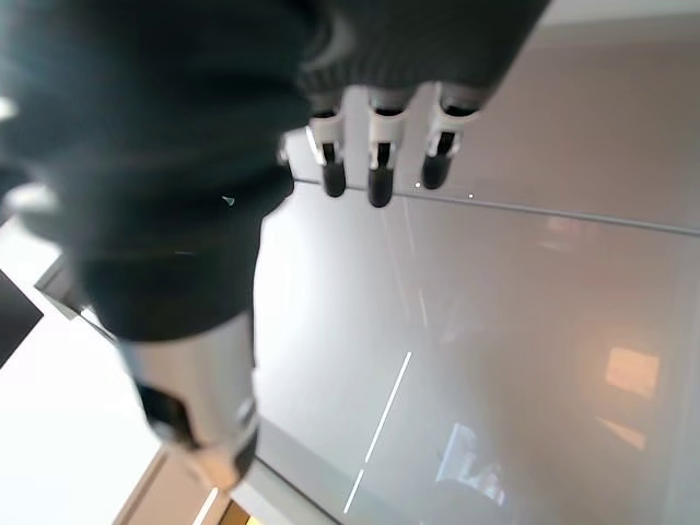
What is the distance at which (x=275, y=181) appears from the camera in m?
0.061

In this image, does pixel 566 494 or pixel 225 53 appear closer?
pixel 225 53

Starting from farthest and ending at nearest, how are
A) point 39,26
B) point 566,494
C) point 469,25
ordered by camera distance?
point 566,494 > point 469,25 > point 39,26

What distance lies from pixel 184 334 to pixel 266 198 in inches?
1.14

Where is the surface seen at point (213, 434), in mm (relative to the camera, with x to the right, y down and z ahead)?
(-27, 34, 77)

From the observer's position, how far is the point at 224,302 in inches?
2.53

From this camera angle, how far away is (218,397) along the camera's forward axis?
0.073 m

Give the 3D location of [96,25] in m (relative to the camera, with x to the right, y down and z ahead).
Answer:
(-0.027, -0.029, 0.039)

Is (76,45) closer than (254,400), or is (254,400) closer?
(76,45)

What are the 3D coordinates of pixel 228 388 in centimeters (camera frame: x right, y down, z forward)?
(-2.3, 2.4, 7.4)

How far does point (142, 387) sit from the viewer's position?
0.228ft

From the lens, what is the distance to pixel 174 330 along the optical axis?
6.3 centimetres

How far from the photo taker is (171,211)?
5.2 cm

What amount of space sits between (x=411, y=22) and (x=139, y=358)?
7.8 cm

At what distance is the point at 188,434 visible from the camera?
74mm

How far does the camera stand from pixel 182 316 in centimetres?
6.2

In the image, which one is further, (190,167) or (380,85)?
(380,85)

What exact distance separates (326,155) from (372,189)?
4.4cm

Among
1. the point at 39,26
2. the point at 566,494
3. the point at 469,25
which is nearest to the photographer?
the point at 39,26

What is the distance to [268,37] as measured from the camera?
0.156ft

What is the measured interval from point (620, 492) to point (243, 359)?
0.291 metres

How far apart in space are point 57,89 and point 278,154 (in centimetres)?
3.0

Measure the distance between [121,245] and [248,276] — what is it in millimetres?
22
